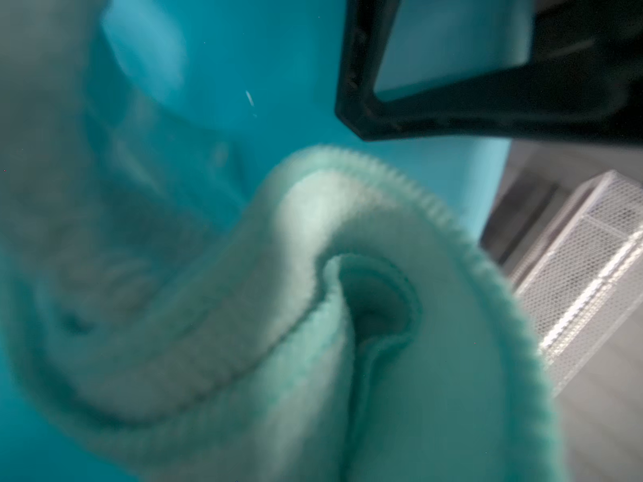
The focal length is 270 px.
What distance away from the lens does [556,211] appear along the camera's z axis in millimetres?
476

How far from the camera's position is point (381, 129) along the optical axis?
3.18 inches

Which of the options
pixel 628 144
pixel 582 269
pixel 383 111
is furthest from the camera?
pixel 582 269

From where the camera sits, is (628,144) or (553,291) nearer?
(628,144)

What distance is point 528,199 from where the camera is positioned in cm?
49.6

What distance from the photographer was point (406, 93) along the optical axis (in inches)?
2.80

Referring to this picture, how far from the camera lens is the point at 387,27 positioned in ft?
0.196

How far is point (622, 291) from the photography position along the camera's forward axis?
40.6 cm

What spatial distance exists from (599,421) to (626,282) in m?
0.214

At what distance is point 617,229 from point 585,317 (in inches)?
5.70

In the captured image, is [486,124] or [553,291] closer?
[486,124]

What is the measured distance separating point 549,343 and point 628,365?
0.101m

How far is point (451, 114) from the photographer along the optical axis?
6.5 cm

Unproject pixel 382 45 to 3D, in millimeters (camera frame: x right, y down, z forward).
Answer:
(15, -44, 63)

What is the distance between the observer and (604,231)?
37.6 cm

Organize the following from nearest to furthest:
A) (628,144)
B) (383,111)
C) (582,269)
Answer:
(628,144), (383,111), (582,269)

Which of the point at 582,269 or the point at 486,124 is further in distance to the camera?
the point at 582,269

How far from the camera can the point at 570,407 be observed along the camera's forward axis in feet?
1.436

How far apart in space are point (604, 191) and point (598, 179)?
0.058 ft

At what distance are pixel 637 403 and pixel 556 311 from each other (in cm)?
17.6

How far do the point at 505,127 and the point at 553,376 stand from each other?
1.910ft

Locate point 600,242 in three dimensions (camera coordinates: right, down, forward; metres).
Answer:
(0.413, 0.002, 0.379)

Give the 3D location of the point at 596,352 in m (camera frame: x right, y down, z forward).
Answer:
(0.450, 0.169, 0.421)
